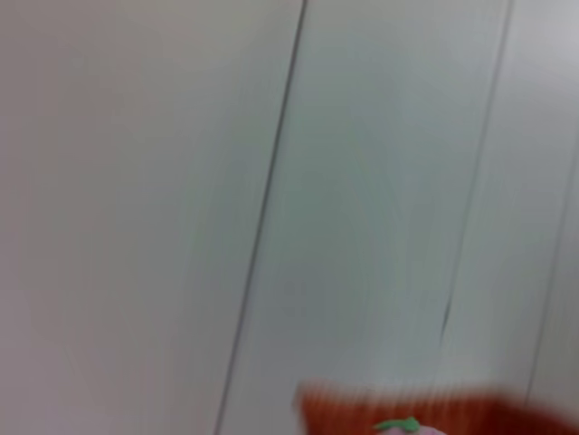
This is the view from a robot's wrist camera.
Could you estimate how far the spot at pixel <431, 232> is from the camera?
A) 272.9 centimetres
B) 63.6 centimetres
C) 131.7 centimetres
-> B)
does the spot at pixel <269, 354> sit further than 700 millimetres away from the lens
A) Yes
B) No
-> B)
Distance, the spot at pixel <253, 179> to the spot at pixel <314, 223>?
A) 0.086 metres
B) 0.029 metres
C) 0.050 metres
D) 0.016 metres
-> A)
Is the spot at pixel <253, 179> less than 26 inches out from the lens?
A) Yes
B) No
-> A)
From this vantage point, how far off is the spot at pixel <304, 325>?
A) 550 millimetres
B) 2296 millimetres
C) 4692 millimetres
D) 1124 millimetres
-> A)
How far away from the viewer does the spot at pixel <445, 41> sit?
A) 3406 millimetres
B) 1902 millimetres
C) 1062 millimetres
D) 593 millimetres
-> D)
